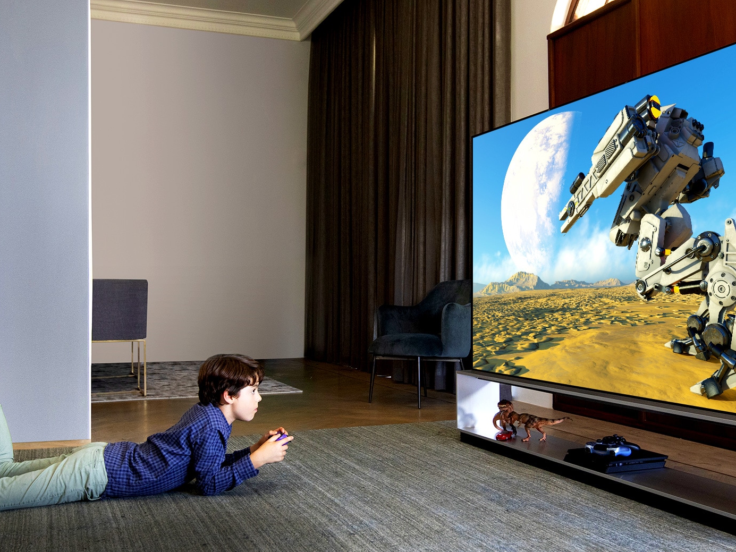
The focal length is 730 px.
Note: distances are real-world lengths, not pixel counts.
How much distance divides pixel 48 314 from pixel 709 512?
2.59 m

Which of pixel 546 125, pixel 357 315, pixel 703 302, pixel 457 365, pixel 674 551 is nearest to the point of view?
pixel 674 551

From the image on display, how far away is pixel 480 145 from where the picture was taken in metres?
3.18

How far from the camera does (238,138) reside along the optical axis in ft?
24.1

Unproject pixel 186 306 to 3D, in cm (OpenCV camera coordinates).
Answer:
(-176, 29, 711)

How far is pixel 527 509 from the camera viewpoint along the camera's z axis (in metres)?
2.09

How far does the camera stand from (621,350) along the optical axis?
2361 millimetres

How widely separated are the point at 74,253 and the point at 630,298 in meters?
2.26

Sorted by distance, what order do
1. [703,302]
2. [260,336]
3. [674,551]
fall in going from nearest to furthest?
1. [674,551]
2. [703,302]
3. [260,336]

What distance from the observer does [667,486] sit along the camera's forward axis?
6.98 feet

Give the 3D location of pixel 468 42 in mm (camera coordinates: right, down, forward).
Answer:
(639, -1480, 4634)

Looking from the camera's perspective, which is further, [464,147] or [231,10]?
[231,10]

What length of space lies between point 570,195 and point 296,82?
5495 millimetres

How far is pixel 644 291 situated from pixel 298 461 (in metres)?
1.37

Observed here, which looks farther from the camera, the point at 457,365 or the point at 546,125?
the point at 457,365

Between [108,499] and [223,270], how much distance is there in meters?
5.16

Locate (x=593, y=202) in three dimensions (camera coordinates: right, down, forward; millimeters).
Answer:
(766, -251, 2481)

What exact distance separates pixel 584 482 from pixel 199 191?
5.55 meters

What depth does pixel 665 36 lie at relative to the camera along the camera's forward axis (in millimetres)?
3287

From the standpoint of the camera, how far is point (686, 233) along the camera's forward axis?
7.00 ft

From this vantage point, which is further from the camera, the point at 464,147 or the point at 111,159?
the point at 111,159

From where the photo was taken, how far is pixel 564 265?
2645mm

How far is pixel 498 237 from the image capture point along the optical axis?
3.04m
